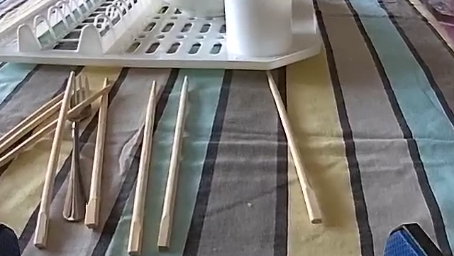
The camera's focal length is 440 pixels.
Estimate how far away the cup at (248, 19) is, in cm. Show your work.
True size ≈ 6.5 cm
Endpoints: (225, 20), (292, 18)
Apparent size = sqrt((292 - 225)^2 + (20 - 18)^2) = 67 px
Depth = focal length * true size / apparent size = 440 * 6.5 / 67 = 42.7 cm
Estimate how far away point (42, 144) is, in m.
0.331
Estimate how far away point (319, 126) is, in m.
0.342
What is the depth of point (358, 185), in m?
0.281
